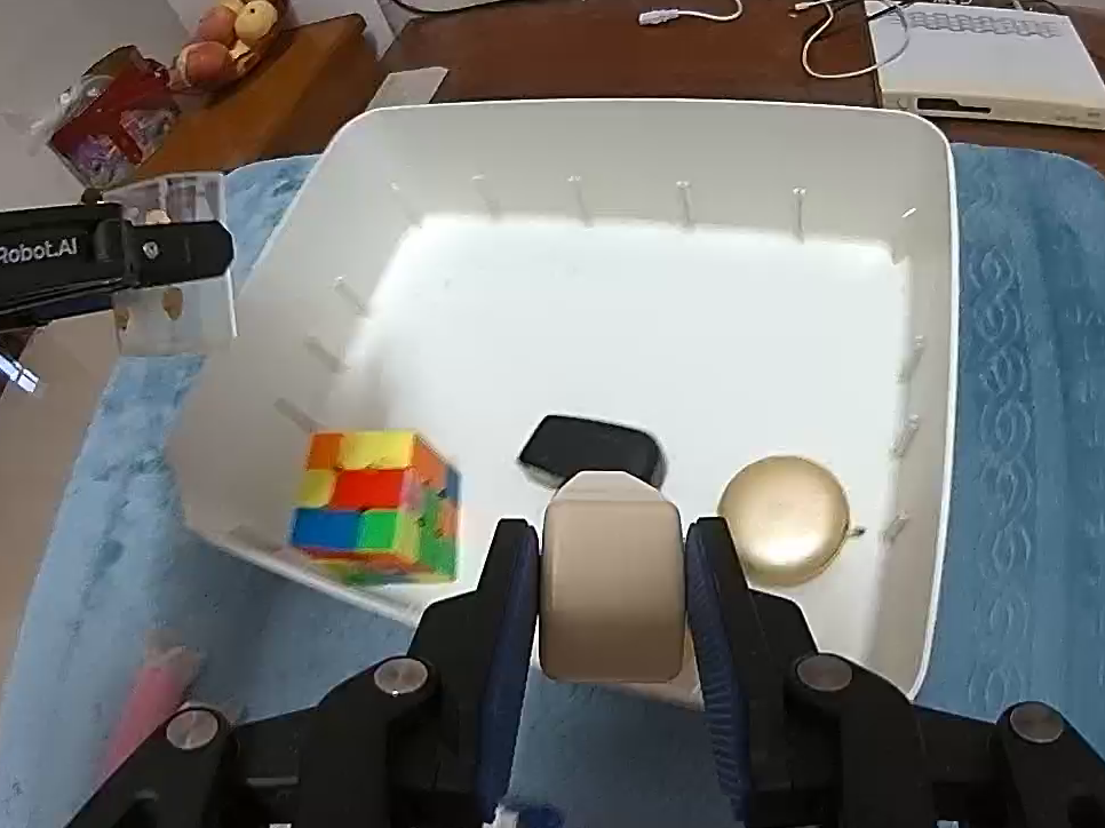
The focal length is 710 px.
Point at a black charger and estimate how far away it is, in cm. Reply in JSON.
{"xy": [593, 448], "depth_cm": 29.5}
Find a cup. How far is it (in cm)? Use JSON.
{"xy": [180, 316], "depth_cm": 19.4}
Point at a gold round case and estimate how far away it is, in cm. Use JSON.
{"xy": [784, 506], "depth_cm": 26.8}
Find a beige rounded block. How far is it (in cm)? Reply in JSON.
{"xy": [610, 588], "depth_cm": 10.7}
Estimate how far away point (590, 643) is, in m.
0.106
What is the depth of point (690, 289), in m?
0.351
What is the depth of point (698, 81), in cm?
89.3
